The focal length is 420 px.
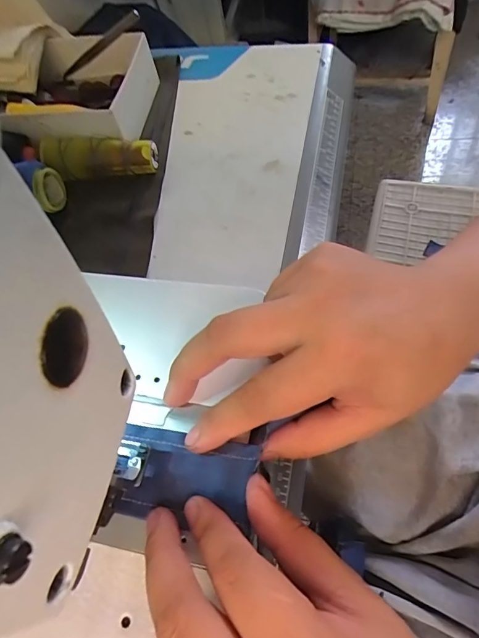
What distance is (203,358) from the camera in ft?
0.58

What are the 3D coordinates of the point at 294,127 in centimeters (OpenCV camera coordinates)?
(5.7, -19.6, 43.3)

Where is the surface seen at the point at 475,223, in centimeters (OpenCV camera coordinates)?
(14.3, -5.8, 25.7)

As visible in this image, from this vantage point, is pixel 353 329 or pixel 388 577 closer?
pixel 353 329

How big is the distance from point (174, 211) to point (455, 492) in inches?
14.44

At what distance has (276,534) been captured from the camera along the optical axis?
15.8cm

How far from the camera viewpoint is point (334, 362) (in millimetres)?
152

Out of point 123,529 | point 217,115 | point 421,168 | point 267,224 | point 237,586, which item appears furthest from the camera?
point 421,168

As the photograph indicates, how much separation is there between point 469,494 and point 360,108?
148.5 cm

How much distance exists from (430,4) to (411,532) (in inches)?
45.41

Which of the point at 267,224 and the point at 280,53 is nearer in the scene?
the point at 267,224

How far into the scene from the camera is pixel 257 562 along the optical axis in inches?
5.48

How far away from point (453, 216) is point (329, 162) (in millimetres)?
503

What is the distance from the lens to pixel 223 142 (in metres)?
0.44

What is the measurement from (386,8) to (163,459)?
4.216 feet

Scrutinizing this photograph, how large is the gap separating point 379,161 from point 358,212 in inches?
8.73

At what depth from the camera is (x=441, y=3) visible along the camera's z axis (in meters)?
1.02

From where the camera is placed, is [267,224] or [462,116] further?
[462,116]

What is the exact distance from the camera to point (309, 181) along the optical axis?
408 mm

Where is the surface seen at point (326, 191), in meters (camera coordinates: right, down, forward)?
(0.086, -0.125, 0.415)

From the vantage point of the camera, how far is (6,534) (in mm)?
75

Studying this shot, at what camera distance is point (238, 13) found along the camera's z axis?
1.41m

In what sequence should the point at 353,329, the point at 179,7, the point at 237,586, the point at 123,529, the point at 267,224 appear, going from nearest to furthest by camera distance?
the point at 237,586 < the point at 353,329 < the point at 123,529 < the point at 267,224 < the point at 179,7
